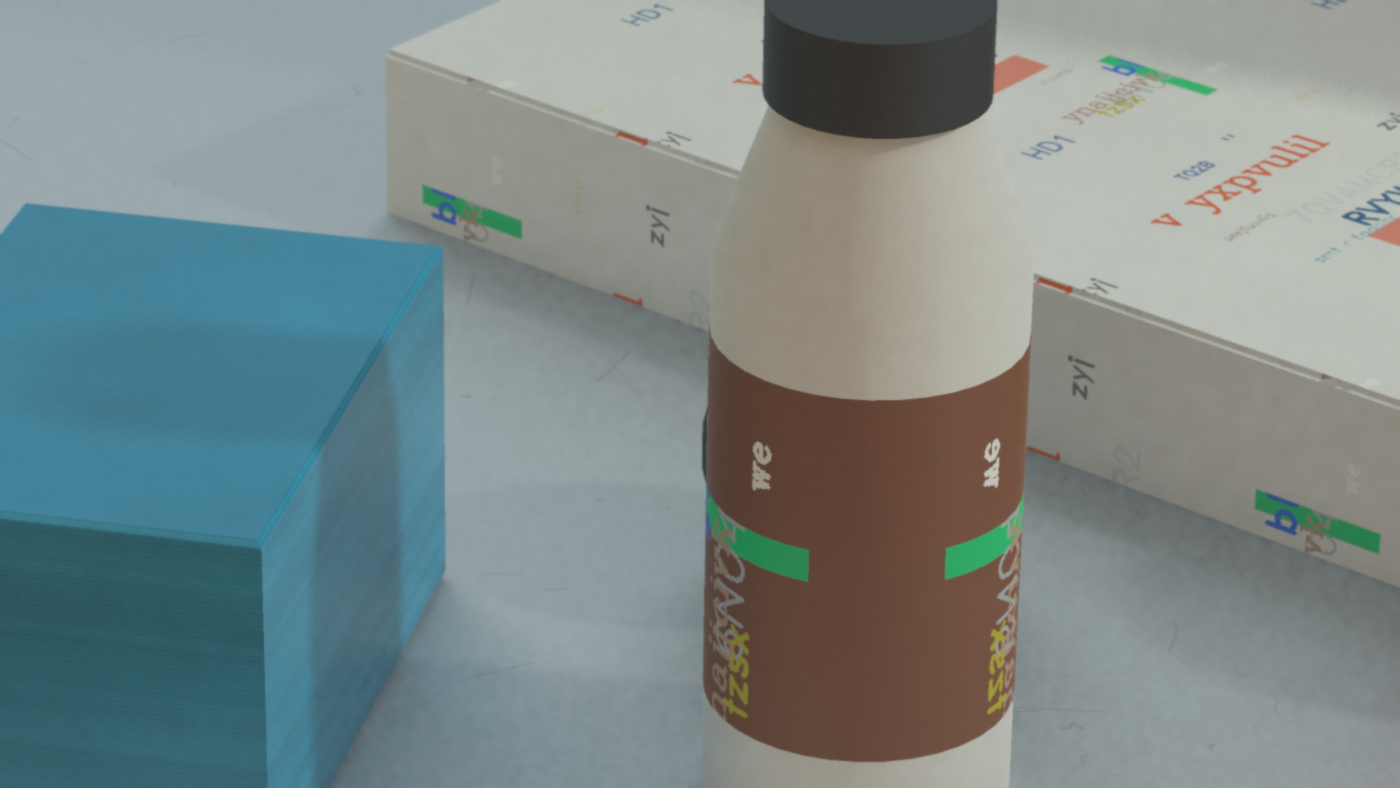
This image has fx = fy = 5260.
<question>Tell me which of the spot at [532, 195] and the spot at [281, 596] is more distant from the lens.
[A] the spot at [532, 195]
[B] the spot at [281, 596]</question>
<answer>A</answer>
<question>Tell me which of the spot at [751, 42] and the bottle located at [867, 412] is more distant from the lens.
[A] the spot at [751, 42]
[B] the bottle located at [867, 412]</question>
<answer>A</answer>
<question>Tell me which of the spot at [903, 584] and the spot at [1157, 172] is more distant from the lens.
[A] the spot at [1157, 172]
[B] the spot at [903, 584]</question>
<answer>A</answer>
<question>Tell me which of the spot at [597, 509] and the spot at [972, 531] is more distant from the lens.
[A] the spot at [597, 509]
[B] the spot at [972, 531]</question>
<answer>A</answer>
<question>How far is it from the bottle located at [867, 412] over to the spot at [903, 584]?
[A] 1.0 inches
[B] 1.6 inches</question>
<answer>A</answer>
